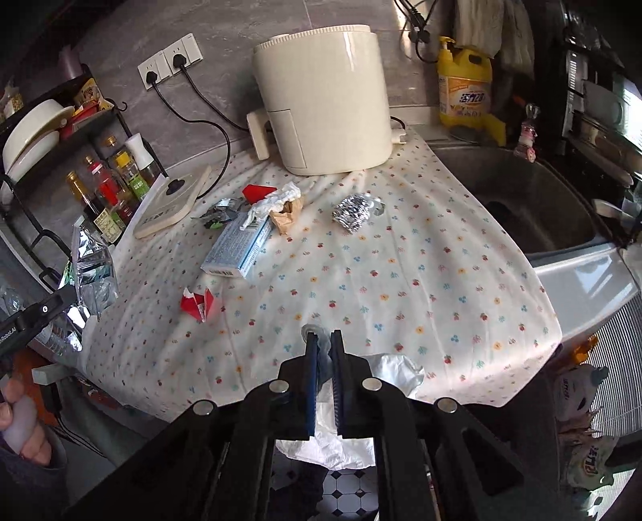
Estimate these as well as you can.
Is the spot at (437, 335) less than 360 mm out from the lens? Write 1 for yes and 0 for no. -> 1
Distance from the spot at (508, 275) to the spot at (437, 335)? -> 110 mm.
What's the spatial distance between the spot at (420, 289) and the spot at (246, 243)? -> 211 mm.
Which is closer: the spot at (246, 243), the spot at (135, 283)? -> The spot at (246, 243).
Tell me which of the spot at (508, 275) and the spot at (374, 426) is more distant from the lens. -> The spot at (508, 275).
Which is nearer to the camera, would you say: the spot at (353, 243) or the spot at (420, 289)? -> The spot at (420, 289).
